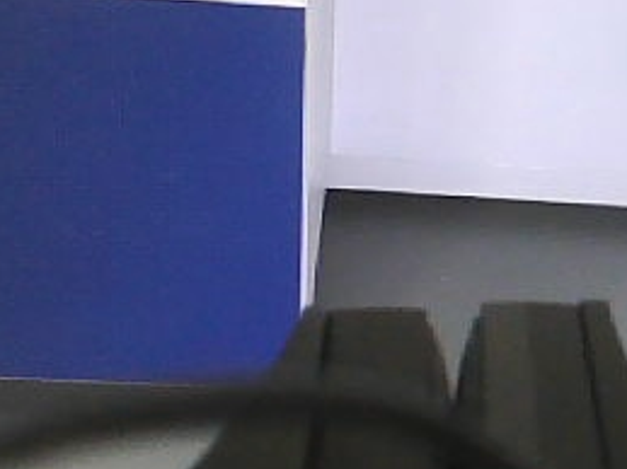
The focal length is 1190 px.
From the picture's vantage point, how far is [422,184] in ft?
4.755

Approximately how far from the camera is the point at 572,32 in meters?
1.277

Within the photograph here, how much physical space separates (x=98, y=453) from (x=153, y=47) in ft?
1.917

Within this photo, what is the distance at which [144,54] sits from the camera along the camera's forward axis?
0.870 m

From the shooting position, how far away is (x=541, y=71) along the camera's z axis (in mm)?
1316

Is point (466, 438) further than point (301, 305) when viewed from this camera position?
No

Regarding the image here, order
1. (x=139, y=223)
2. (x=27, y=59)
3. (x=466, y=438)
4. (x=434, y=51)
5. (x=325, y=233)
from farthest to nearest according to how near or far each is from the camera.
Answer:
(x=325, y=233) → (x=434, y=51) → (x=139, y=223) → (x=27, y=59) → (x=466, y=438)

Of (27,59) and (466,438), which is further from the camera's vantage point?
(27,59)

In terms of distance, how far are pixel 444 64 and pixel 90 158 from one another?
0.510 meters

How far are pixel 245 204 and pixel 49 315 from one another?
0.708ft

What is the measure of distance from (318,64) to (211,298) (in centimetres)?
21.9

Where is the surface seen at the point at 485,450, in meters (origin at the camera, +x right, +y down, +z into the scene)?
(0.013, 0.016, 0.089)

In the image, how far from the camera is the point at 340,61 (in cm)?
134.0

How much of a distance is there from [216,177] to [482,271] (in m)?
0.517

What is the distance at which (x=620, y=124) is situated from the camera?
1.359 meters

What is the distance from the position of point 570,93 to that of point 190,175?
1.827 ft

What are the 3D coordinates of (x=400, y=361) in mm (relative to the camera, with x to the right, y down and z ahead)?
(7, 11, 103)

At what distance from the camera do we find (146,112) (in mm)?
908

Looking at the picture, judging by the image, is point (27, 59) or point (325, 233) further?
point (325, 233)

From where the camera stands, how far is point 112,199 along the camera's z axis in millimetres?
973

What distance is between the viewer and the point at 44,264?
3.362ft

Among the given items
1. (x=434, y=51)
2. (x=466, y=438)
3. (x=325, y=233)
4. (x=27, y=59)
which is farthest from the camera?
(x=325, y=233)

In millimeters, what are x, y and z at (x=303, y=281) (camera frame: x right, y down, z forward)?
(-8, 40, 1046)
